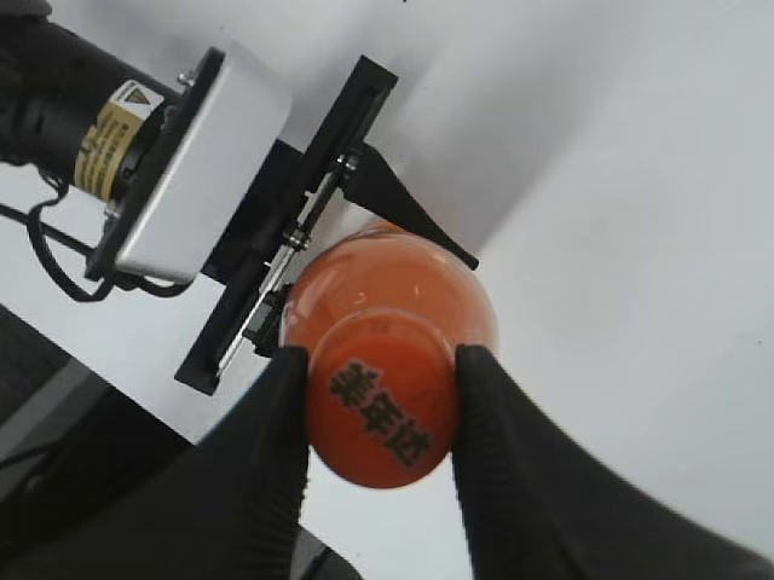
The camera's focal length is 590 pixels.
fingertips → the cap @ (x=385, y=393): 0.016 metres
